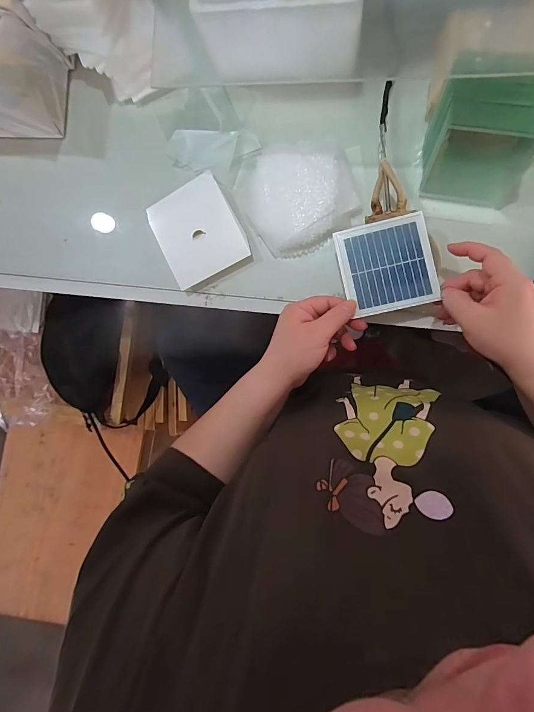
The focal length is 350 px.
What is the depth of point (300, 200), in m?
0.401
